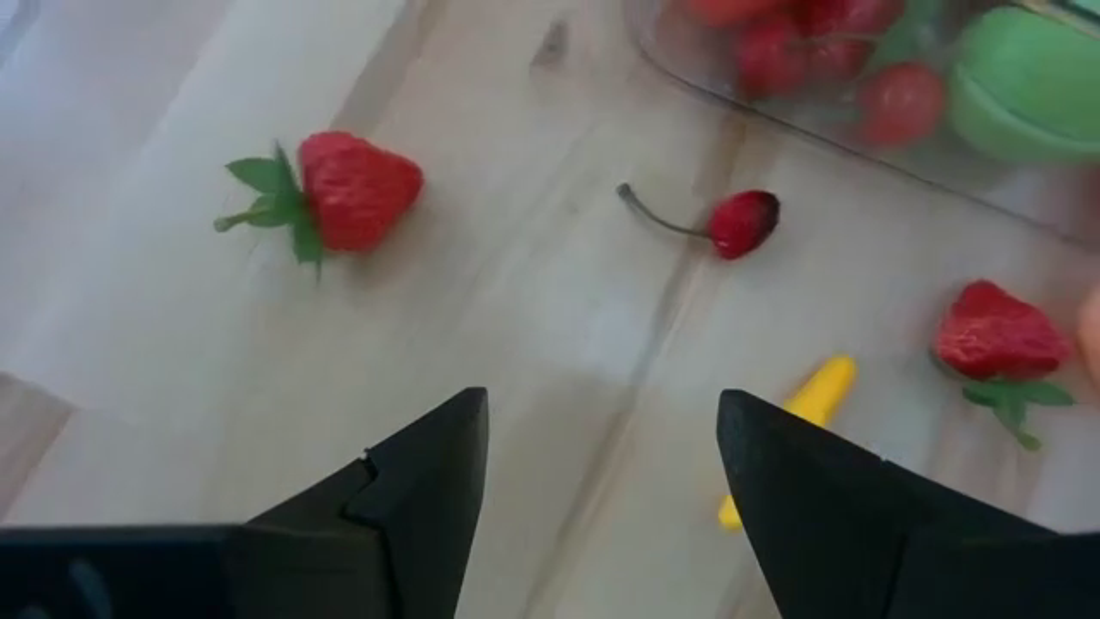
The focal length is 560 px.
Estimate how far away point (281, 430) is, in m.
0.16
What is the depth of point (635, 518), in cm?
17.3
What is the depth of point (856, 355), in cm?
18.5
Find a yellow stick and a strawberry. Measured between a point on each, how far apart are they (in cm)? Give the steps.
Yellow stick: pixel (815, 403), depth ≈ 17.3 cm
Strawberry: pixel (1002, 346), depth ≈ 16.6 cm
Gap across the image ≈ 5.7 cm
Depth gap = 17.3 - 16.6 = 0.7 cm
Straight-line distance = sqrt(gap across the image^2 + depth gap^2) = sqrt(5.7^2 + 0.7^2) = 5.7 cm
